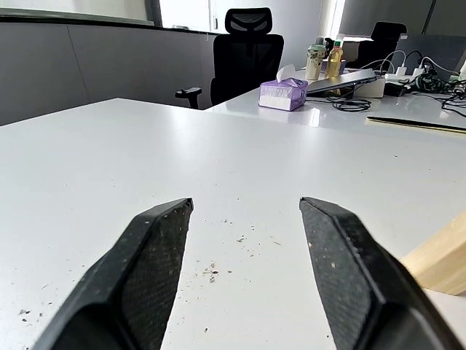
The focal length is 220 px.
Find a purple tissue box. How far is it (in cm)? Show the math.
Pixel: (285, 93)
Edge pixels: (260, 90), (305, 96)
Apparent size = sqrt((305 - 260)^2 + (96 - 90)^2) = 45 px
True size ≈ 12.3 cm
Depth = focal length * true size / apparent size = 220 * 12.3 / 45 = 60.1 cm
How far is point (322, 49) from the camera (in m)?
1.001
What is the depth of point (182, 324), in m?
0.132
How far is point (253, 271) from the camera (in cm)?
16.4
